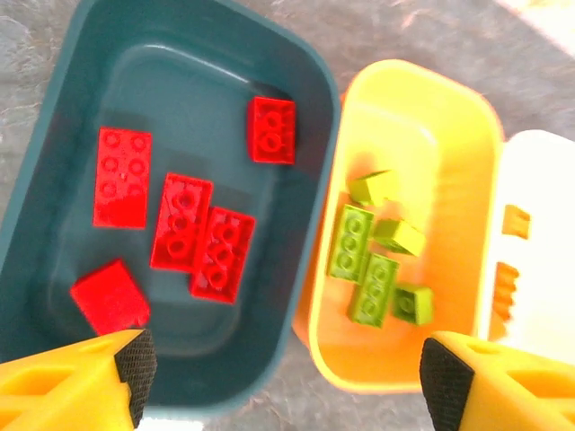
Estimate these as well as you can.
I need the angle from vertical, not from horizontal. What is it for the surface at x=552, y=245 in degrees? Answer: 12
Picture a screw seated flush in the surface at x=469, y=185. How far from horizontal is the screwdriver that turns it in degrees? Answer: 7
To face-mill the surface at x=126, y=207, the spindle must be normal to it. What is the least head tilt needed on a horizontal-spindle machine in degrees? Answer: 86
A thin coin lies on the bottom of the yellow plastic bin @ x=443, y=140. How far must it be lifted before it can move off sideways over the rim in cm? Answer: 6
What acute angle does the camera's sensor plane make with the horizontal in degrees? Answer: 24
